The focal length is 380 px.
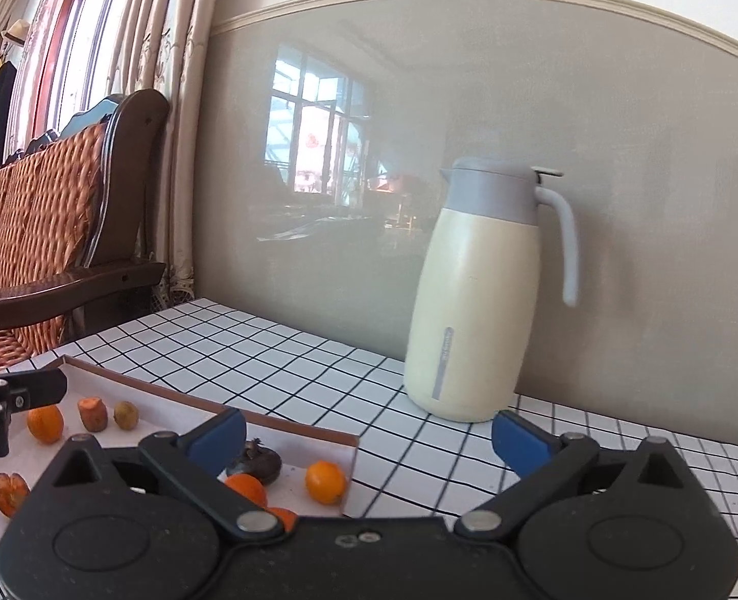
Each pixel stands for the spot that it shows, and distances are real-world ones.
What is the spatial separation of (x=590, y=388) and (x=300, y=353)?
399mm

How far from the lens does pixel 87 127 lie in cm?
63.2

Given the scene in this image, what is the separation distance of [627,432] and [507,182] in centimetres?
33.6

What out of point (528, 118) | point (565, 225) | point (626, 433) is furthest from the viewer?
point (528, 118)

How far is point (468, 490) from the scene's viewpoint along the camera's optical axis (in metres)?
0.288

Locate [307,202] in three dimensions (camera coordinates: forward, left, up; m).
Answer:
(0.580, 0.097, 0.154)

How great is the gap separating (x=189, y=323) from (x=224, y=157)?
31.1 cm

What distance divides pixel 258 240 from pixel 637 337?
1.987 feet

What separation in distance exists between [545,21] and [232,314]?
2.166ft

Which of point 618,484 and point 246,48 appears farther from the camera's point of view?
point 246,48

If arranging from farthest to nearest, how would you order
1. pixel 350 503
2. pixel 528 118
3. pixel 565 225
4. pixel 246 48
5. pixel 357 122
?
pixel 246 48, pixel 357 122, pixel 528 118, pixel 565 225, pixel 350 503

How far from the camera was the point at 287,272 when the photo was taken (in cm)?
62.1

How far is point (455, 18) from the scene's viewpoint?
0.418 meters

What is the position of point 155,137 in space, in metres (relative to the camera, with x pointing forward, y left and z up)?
(0.602, 0.408, 0.319)

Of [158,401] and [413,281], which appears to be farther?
[413,281]

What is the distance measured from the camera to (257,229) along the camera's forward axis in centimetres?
63.3

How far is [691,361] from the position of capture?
0.369 metres

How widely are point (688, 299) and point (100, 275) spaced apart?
2.839 feet

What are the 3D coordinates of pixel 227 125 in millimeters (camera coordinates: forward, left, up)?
(619, 260, 326)

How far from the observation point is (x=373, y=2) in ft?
1.503

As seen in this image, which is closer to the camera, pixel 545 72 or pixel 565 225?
pixel 565 225

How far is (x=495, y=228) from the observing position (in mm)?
339

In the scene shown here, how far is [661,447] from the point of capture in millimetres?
69
